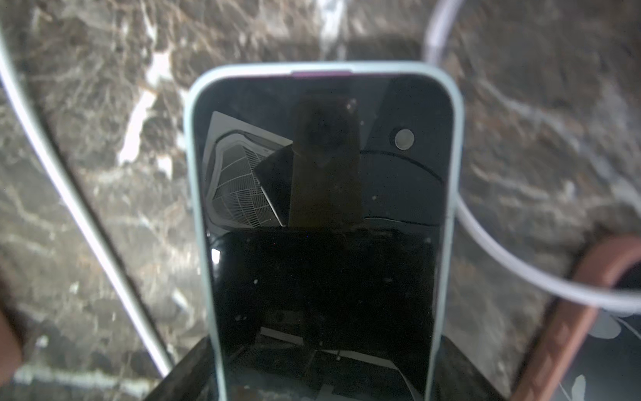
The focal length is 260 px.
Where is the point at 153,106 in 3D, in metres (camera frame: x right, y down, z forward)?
(-0.057, -0.030, 0.088)

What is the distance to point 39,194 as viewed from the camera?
0.325 ft

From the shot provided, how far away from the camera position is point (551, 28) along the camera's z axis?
2.91 inches

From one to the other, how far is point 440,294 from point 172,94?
0.11 m

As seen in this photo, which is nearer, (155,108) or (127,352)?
(155,108)

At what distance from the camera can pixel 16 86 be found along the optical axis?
0.09m

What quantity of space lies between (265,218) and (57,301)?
9.9cm

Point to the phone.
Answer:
(322, 200)

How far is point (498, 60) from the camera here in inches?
3.02

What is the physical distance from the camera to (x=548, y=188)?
3.29 inches

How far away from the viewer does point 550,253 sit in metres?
0.09

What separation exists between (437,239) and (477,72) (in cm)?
4.9

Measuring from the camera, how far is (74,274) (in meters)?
0.11

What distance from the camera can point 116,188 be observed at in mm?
96

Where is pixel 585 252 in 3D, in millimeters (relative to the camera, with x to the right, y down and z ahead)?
(89, 16, 87)

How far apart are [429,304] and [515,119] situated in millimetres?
62

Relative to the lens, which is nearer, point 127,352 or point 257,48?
point 257,48
